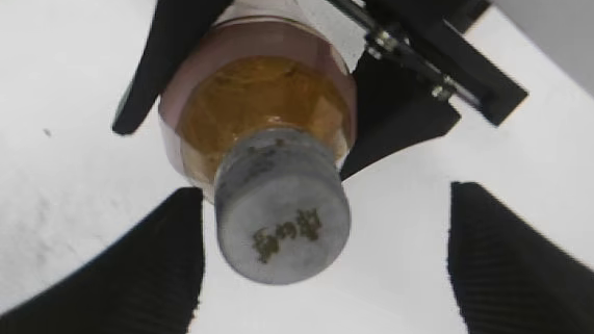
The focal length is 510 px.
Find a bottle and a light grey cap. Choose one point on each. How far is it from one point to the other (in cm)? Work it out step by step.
Bottle: pixel (257, 107), depth ≈ 13.7 cm
Light grey cap: pixel (281, 200), depth ≈ 10.7 cm
Difference across the image ≈ 2.2 cm
Depth difference = 13.7 − 10.7 = 3.0 cm
Distance = √(difference across the image² + depth difference²) = √(2.2² + 3.0²) = 3.7 cm
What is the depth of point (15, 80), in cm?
28.6
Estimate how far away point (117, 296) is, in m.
0.076
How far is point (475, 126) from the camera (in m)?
0.377
